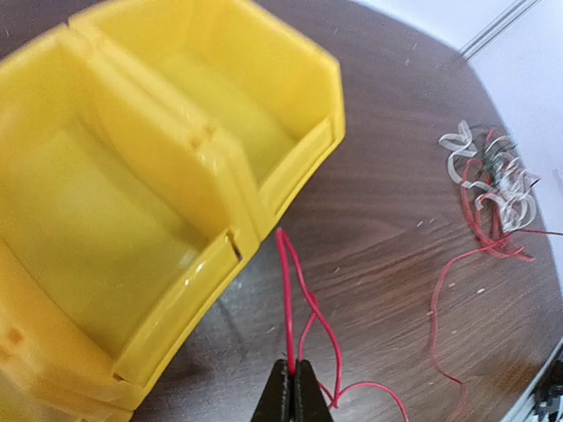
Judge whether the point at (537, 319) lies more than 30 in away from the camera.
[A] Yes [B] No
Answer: B
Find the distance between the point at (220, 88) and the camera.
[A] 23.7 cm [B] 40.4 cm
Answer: A
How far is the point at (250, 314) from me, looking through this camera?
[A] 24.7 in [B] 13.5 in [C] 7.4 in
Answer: C
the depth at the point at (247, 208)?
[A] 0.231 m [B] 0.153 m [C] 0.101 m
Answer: B
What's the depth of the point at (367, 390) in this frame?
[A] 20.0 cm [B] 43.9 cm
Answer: A
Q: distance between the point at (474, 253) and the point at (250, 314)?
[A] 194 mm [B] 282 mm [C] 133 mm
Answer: B
